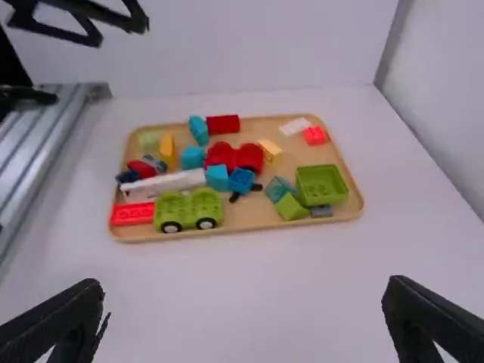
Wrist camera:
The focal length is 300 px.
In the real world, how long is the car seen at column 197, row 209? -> 9.4 cm
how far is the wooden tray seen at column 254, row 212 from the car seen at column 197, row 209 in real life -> 8.5 cm
